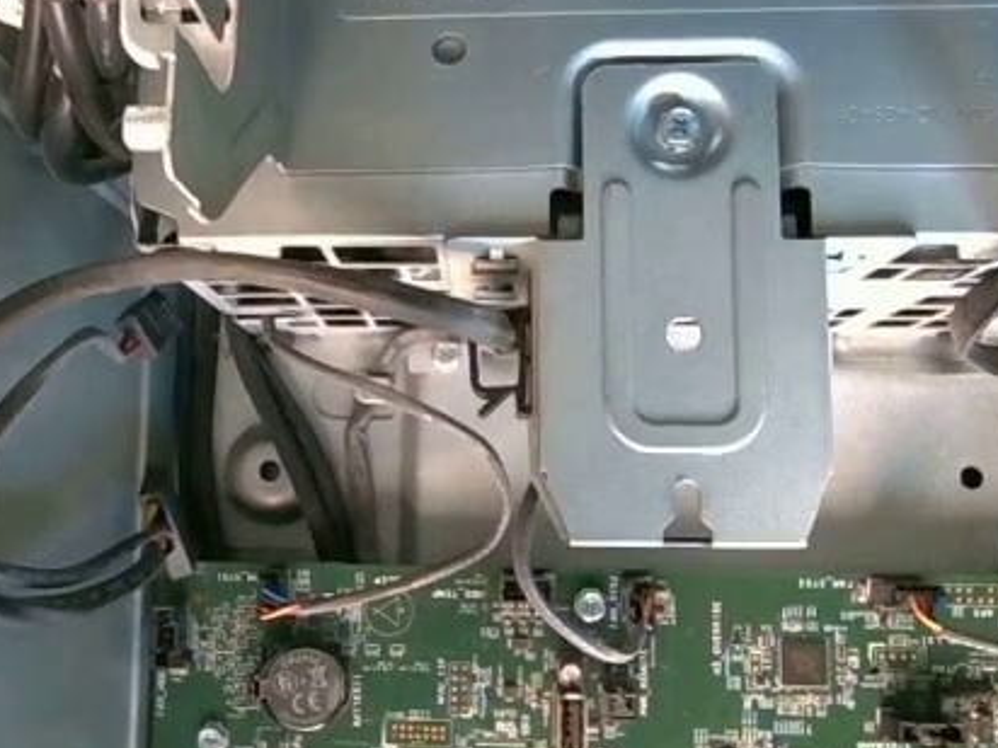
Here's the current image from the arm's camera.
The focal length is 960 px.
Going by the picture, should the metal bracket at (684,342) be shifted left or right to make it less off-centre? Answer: left
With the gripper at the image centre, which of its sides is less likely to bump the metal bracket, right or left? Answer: left
